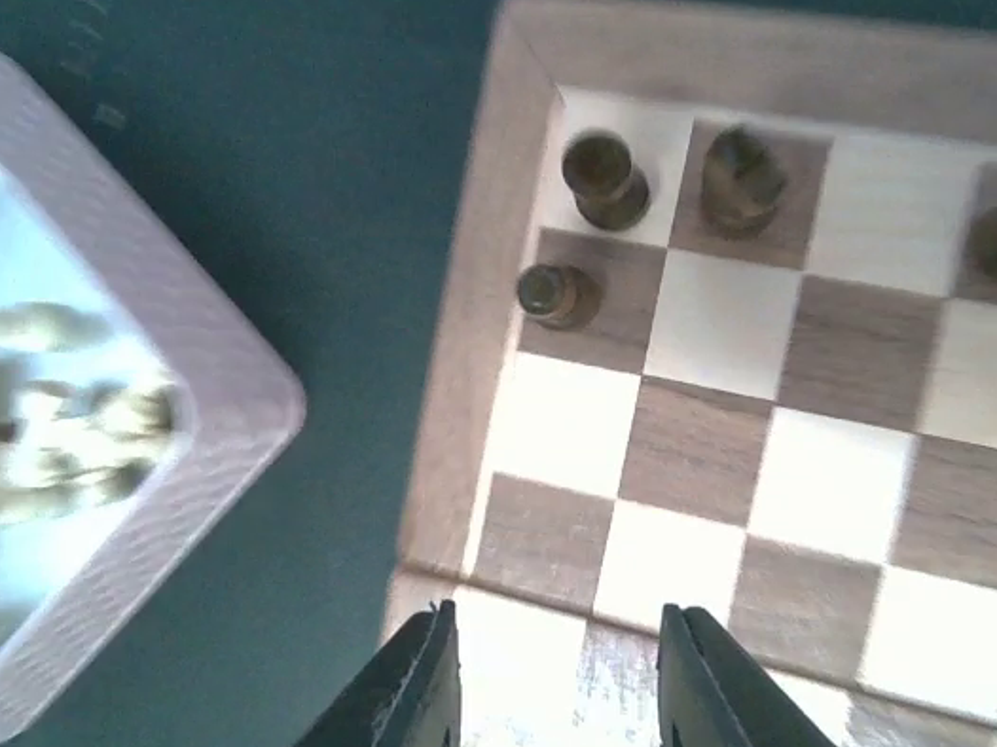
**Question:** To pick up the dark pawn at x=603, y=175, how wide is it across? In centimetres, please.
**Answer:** 1.3 centimetres, roughly.

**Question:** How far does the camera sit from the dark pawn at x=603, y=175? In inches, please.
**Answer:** The camera is 5.7 inches from the dark pawn at x=603, y=175.

